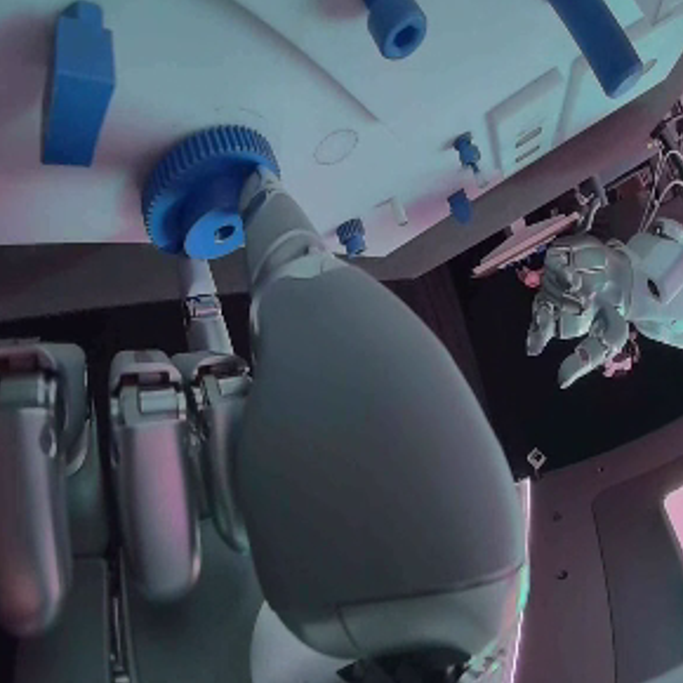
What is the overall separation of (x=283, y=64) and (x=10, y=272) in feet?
0.472

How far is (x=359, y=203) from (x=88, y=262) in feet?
0.569

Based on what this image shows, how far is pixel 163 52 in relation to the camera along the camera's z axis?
5.9 cm

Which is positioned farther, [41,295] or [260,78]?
[41,295]

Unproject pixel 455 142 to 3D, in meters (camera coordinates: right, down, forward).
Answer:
(0.077, -0.100, 0.185)

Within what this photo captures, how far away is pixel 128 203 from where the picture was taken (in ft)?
0.341

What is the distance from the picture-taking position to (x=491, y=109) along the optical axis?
16.3 centimetres

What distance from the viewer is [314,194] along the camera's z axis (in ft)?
0.573

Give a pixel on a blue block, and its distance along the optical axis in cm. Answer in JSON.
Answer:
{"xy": [78, 83], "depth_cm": 3.5}

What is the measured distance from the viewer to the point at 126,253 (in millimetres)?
138

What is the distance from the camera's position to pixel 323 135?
0.127m

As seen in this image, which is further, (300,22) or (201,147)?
(201,147)

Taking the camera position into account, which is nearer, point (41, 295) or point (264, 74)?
point (264, 74)

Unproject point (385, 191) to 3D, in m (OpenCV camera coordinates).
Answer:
(0.033, -0.084, 0.216)

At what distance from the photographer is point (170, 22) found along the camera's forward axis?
0.174 ft

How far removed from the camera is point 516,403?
2.432 meters

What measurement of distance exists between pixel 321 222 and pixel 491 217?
1.252 ft

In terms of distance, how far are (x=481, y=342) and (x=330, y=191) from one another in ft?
8.619
